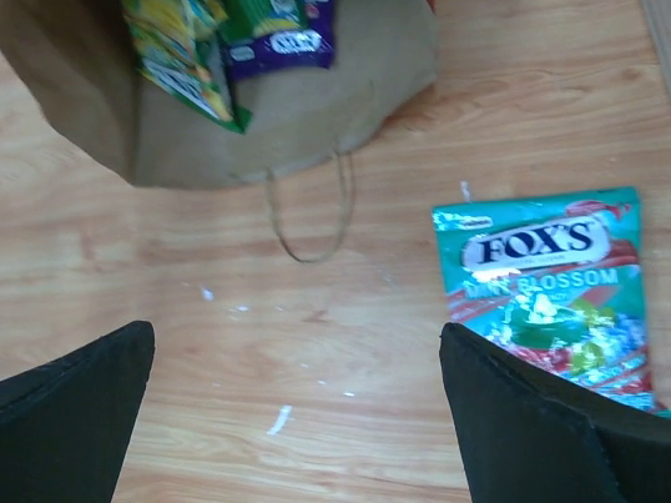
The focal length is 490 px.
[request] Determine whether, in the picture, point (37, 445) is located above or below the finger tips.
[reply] Below.
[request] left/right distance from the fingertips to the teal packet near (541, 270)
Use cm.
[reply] 16.1 centimetres to the right.
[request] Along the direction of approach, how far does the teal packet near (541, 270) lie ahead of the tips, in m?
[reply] 0.134 metres.
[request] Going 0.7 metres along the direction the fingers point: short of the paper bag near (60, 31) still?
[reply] No.
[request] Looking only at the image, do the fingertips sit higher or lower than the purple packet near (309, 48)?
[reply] Lower.
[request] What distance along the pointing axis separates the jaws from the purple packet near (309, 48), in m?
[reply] 0.335 metres.
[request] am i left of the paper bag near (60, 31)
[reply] No.
